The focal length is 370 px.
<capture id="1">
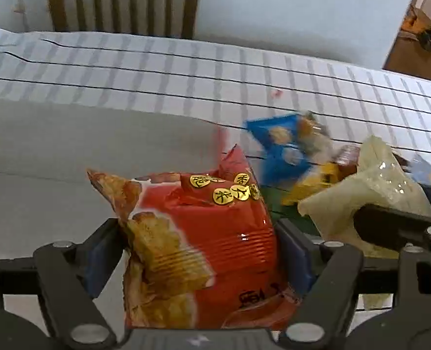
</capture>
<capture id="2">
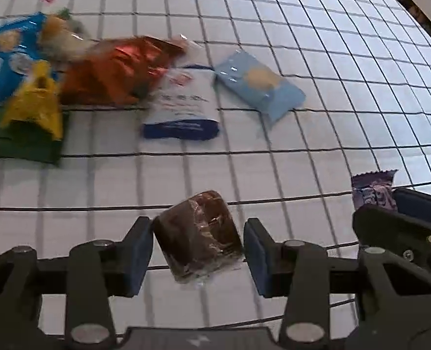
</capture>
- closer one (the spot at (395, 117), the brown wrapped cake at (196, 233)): brown wrapped cake at (196, 233)
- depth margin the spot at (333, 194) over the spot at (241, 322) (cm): 7.0
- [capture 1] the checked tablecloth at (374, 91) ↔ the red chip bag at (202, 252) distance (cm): 54.3
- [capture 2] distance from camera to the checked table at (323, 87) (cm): 38.2
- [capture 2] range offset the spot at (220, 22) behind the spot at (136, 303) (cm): 16.6
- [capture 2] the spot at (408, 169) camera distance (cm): 34.9
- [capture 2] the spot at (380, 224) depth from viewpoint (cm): 15.5
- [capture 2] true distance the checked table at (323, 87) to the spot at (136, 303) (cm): 29.1
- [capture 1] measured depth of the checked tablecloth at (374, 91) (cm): 56.4
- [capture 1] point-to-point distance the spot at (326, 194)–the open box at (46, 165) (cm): 29.8
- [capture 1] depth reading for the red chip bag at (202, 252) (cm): 12.1
